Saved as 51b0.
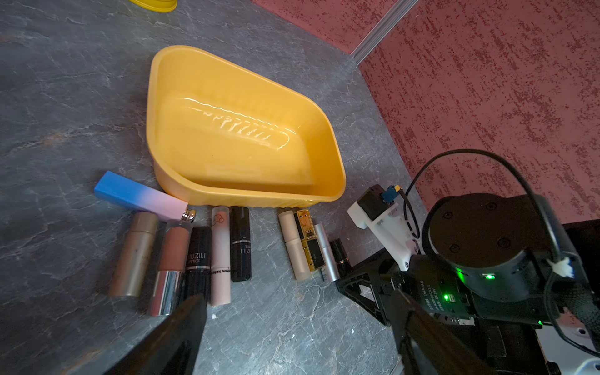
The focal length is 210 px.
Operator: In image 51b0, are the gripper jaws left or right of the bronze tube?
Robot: Right
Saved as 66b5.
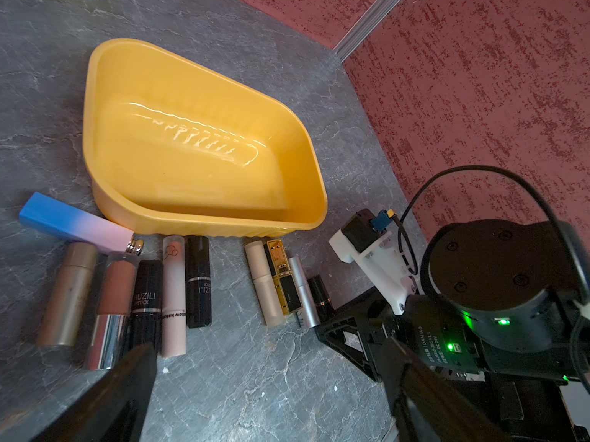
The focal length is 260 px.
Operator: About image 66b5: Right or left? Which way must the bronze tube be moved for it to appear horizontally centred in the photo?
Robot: Right
